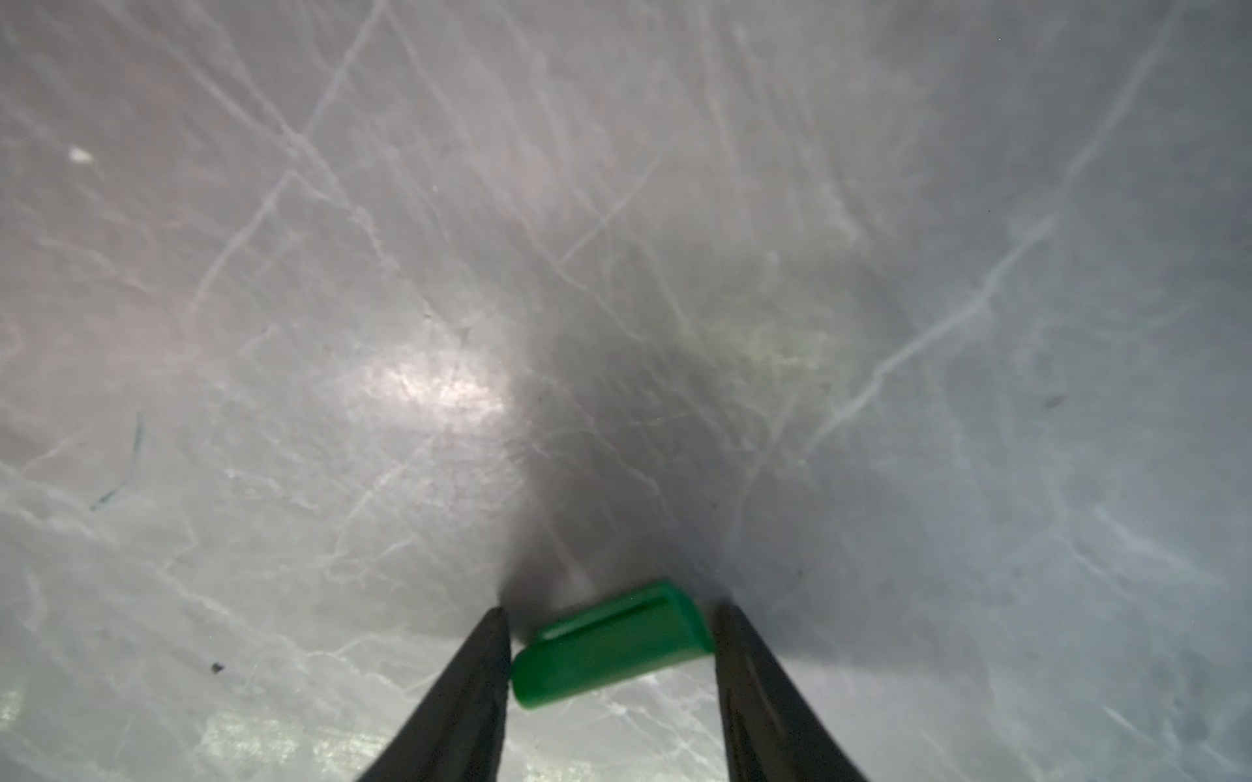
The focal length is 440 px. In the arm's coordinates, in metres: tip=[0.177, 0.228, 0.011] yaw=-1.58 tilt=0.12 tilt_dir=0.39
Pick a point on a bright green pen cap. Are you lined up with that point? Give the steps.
Bright green pen cap: pixel (610, 644)
Going straight down, the gripper lands at: (614, 631)
Error right in the image ≈ 0.000 m
Error up in the image ≈ 0.001 m
Image right, in the arm's axes = (cos(yaw), sin(yaw)) = (cos(-1.58), sin(-1.58)) = (-0.009, -1.000)
Image up, in the arm's axes = (-sin(yaw), cos(yaw)) = (1.000, -0.009)
Move = error right × image right + error up × image up = 0.000 × (-0.009, -1.000) + 0.001 × (1.000, -0.009) = (0.001, 0.000) m
Goal = tip + move = (0.177, 0.228) + (0.001, 0.000) = (0.178, 0.228) m
Distance to move = √(0.001² + 0.000²) = 0.001 m
Lined up (within 0.02 m)? 0.001 < 0.02, so yes
